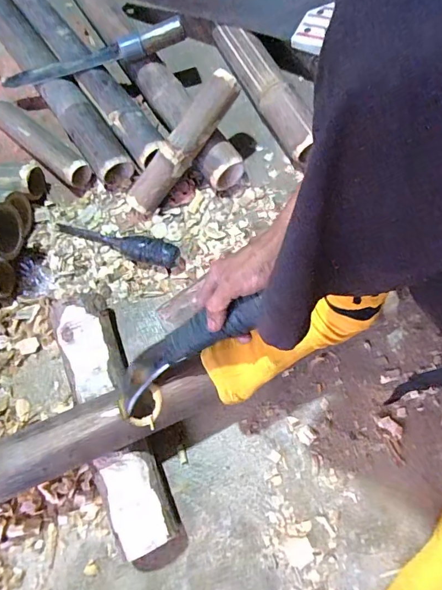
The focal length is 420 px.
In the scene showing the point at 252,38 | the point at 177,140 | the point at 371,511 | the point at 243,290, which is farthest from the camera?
the point at 252,38

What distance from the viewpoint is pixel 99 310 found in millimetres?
546

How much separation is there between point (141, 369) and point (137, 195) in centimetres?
26.0

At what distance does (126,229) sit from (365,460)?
1.454 ft

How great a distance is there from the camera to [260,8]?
677 millimetres

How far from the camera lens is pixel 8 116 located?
661 millimetres

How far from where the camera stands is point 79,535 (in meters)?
0.51

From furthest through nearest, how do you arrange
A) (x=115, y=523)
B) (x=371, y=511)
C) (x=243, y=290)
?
(x=371, y=511)
(x=115, y=523)
(x=243, y=290)

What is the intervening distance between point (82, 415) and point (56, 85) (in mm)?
525

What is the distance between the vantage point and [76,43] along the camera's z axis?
2.220ft

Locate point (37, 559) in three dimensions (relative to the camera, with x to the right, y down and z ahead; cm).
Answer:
(-21.6, 30.8, 50.4)

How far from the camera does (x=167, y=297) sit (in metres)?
0.60

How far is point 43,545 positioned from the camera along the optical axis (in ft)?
1.67

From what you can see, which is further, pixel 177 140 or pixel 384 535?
pixel 177 140

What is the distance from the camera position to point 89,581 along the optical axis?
19.57 inches

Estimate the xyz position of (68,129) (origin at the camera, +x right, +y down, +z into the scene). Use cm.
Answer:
(-24.3, -26.3, 64.3)

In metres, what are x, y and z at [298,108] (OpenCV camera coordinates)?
(0.113, -0.273, 0.609)

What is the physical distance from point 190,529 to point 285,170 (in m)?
0.51

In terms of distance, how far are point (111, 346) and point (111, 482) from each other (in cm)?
15.3

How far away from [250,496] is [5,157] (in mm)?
641

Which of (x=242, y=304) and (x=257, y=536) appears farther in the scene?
(x=257, y=536)

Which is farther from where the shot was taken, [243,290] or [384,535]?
[384,535]

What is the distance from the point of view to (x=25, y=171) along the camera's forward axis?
596mm
